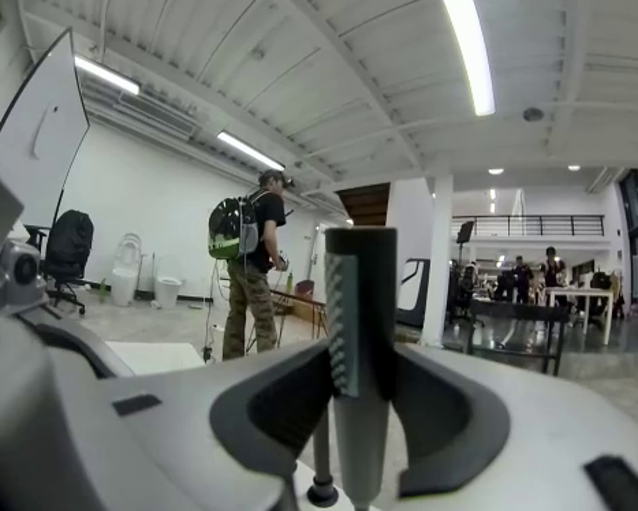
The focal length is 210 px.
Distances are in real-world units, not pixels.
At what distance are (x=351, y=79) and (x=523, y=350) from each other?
3.194 m

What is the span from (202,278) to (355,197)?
3.500 meters

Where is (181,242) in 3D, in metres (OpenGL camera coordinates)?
(-2.526, 0.199, -3.565)

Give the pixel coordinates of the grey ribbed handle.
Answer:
(362, 316)

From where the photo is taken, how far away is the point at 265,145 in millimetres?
3170

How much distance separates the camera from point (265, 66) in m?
1.715

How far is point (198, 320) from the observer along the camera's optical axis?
2842 mm

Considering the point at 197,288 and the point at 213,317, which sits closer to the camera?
the point at 213,317

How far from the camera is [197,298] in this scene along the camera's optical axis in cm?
382.4

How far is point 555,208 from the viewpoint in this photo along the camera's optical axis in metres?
3.856

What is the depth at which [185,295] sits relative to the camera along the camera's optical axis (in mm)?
3667

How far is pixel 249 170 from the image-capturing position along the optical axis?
13.823ft

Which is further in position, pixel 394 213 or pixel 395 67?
pixel 394 213

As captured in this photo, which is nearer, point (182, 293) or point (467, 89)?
point (467, 89)

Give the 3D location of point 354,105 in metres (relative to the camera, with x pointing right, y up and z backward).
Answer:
(0.351, 1.766, -2.058)

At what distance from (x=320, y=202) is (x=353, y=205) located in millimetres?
868

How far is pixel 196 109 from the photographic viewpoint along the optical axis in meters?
2.562

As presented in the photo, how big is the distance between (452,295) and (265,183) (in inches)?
122.97
